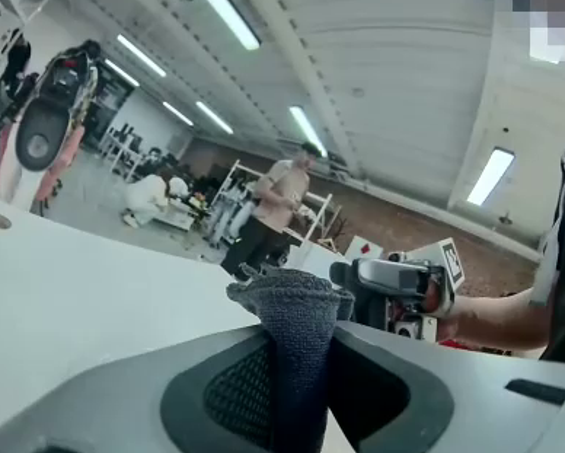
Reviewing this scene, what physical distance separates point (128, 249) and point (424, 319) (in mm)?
681

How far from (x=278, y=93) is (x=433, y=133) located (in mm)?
2544

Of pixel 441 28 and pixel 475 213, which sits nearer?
pixel 441 28

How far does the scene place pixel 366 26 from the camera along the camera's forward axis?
4.818 ft

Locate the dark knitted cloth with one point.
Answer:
[294, 341]

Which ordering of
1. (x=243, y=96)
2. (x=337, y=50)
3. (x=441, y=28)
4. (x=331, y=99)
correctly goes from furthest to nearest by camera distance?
(x=243, y=96) > (x=331, y=99) > (x=337, y=50) > (x=441, y=28)

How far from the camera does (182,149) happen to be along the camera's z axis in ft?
19.271

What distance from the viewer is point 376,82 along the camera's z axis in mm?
2073

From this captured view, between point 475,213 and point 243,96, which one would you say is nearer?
point 475,213

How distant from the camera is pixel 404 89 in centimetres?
193.7

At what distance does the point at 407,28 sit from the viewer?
1265 millimetres

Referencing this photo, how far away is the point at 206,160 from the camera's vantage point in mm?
5762

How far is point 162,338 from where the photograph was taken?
0.354 metres

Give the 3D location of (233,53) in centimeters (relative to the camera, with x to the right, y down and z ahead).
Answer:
(-79.8, -269.7, 284.8)

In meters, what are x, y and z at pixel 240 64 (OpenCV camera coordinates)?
(-0.714, -2.649, 3.083)

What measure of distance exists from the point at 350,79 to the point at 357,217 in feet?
9.039

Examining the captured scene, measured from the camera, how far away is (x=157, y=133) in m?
5.444

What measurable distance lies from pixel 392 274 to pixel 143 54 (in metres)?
5.409
